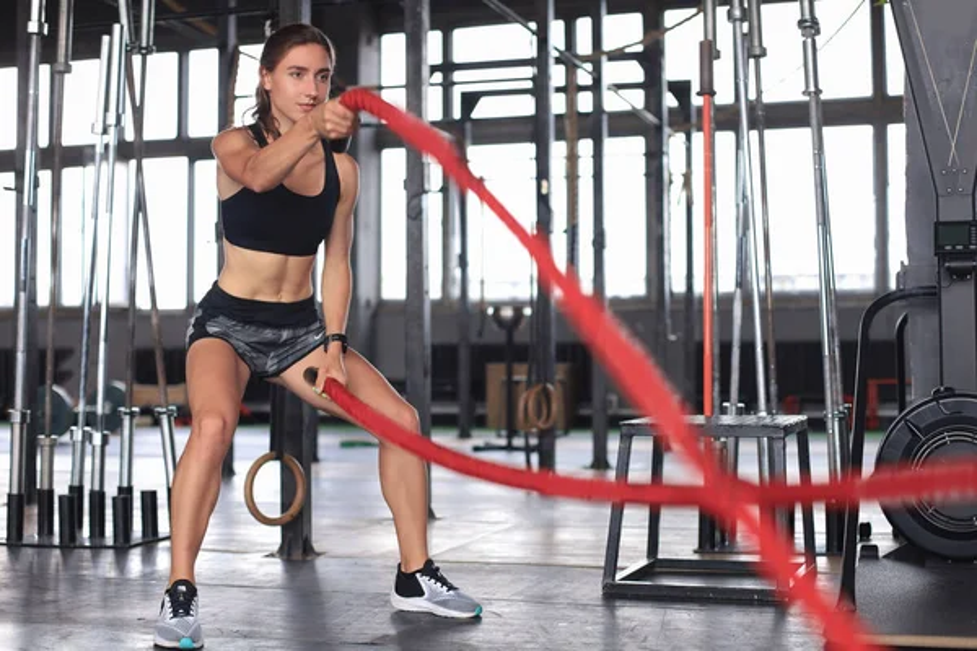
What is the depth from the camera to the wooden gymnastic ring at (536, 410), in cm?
667.6
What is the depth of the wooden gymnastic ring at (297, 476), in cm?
370.9
